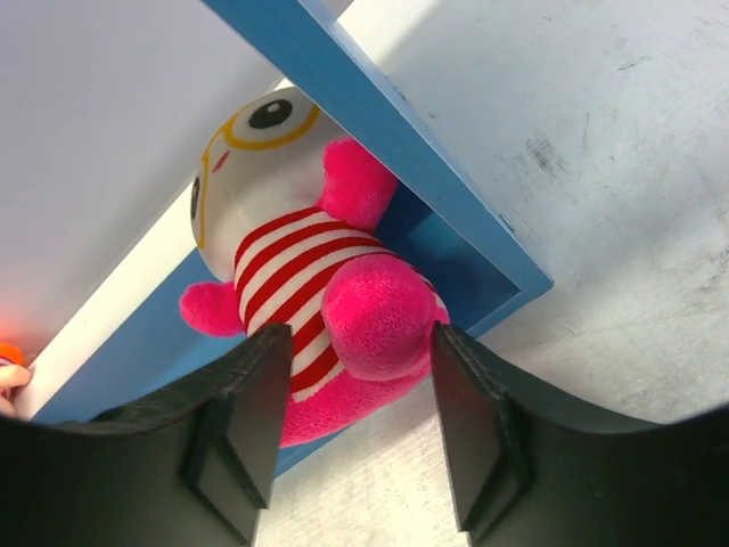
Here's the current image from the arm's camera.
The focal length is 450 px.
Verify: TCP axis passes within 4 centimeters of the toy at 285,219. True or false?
True.
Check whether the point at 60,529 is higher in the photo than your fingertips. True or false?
False.
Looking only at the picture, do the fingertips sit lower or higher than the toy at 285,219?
In the picture, the fingertips appear lower than the toy at 285,219.
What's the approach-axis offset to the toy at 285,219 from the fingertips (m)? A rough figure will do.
0.06 meters along the approach axis.
